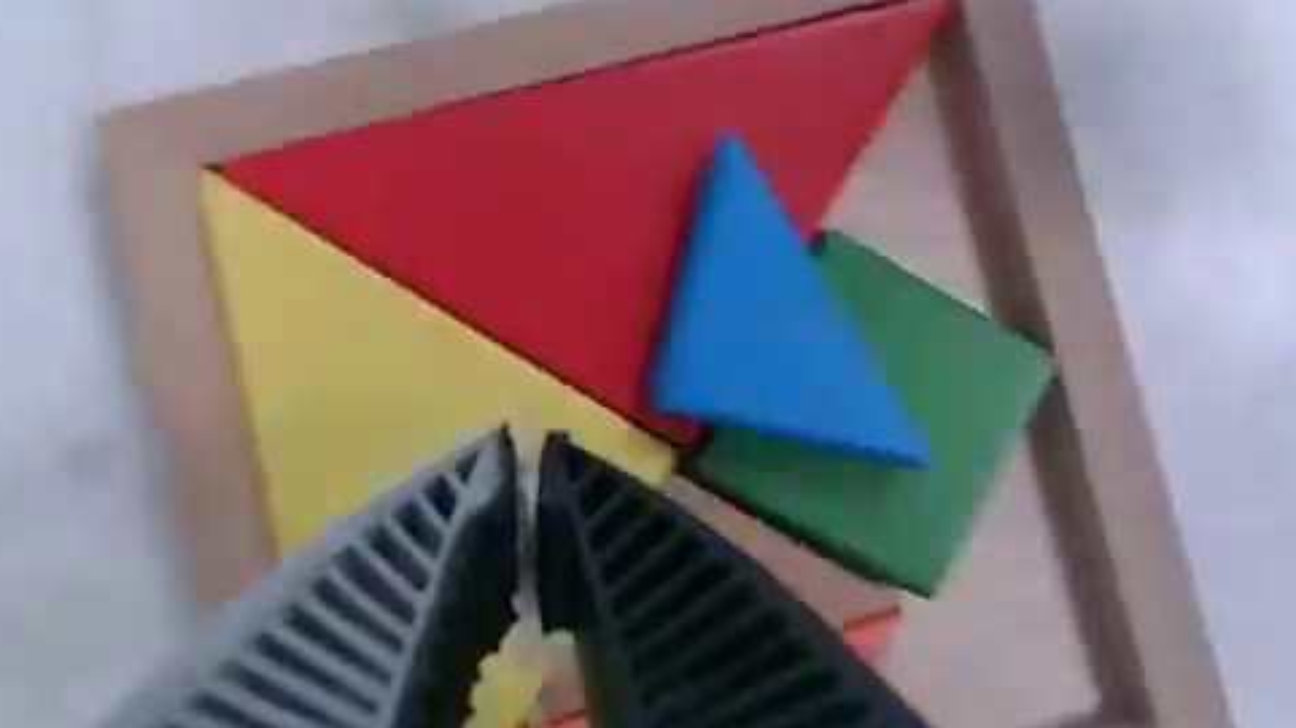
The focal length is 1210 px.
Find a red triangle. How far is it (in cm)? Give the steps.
Position in the image: (534, 187)
Opposite edges: (583, 73), (668, 438)
Apparent size = sqrt((668 - 583)**2 + (438 - 73)**2) = 375 px
True size ~ 4.5 cm
Distance from the camera = focal length * true size / apparent size = 1210 * 4.5 / 375 = 14.5 cm
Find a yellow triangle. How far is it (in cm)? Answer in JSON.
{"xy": [330, 378], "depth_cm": 14.0}
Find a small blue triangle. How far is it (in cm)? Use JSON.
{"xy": [761, 322], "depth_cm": 14.0}
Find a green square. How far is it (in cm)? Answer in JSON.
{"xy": [957, 378], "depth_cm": 14.7}
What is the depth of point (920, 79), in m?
0.158
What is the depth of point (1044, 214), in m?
0.153
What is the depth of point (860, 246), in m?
0.148
